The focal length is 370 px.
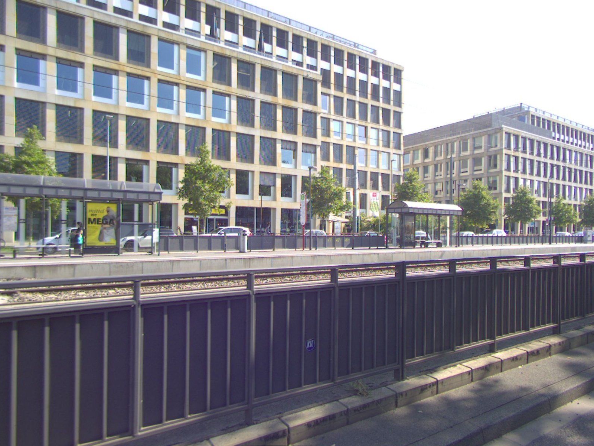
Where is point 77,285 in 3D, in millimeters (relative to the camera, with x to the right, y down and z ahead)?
(-5569, 1525, 8941)

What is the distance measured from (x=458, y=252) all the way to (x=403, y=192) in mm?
22474

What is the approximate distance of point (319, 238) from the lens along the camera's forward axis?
21.8m

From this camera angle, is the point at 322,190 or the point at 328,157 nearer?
the point at 322,190

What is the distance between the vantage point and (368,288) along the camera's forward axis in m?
6.83

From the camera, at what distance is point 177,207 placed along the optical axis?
34535mm

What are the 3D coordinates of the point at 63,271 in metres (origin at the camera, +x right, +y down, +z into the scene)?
(-7.04, 1.42, 10.65)

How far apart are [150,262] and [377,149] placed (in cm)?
5809

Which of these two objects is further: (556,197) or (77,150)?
(556,197)

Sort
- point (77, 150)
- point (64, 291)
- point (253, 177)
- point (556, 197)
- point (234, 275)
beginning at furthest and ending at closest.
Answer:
1. point (556, 197)
2. point (253, 177)
3. point (77, 150)
4. point (234, 275)
5. point (64, 291)

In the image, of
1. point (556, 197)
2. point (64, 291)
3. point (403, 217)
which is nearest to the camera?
point (64, 291)

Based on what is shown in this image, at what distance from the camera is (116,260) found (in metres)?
11.5

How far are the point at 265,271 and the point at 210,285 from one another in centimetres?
307

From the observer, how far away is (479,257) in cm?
1893

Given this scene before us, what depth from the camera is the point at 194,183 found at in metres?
28.0

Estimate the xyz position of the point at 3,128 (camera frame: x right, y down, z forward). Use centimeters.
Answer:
(-2260, -701, 2703)

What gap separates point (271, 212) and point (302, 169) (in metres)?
6.28

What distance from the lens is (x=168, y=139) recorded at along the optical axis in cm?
3477

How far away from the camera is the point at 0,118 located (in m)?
27.1

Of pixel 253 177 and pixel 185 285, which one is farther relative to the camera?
pixel 253 177

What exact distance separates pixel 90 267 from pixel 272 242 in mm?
10227

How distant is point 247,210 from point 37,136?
2425cm

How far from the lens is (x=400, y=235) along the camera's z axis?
25451 millimetres
